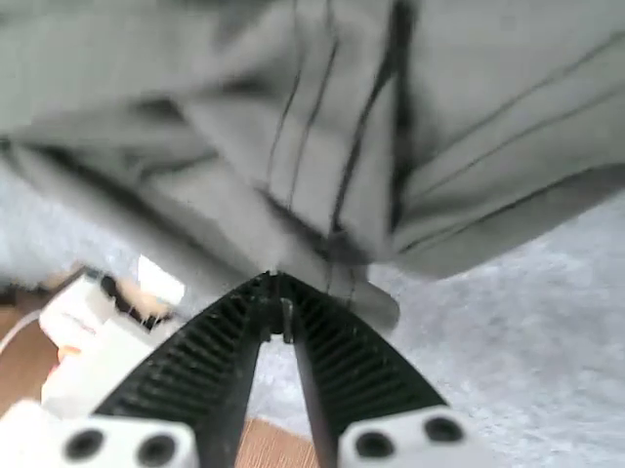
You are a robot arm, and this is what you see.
Measured from the camera, the closer of point (583, 445) and point (468, 156) is point (468, 156).
Point (342, 445) and point (141, 349) are 189 millimeters apart.
The segment joining point (55, 262) and point (52, 176) has a length of 102 millimeters.
Relative to the camera, point (55, 262) is deeper than point (342, 445) by 172 millimeters.
The distance between the lens and point (496, 192) is 119 millimeters.
Depth comparison of point (52, 176) and point (141, 349): the farther is point (141, 349).
